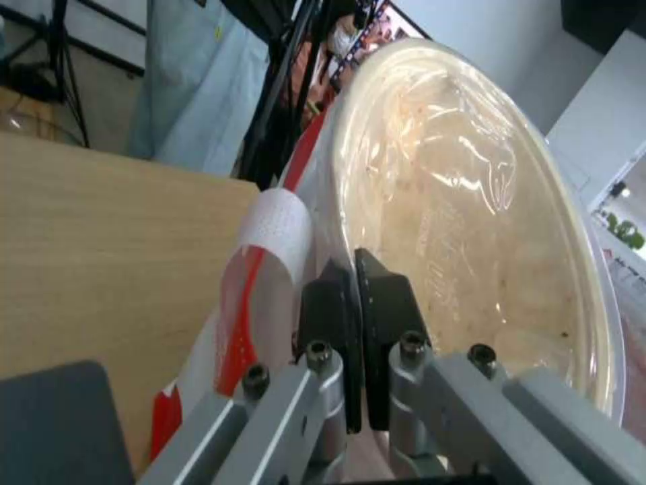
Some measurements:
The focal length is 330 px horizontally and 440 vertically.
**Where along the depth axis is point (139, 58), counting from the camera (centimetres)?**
217.8

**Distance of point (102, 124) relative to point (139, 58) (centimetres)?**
66.9

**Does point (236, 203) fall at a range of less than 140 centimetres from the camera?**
Yes

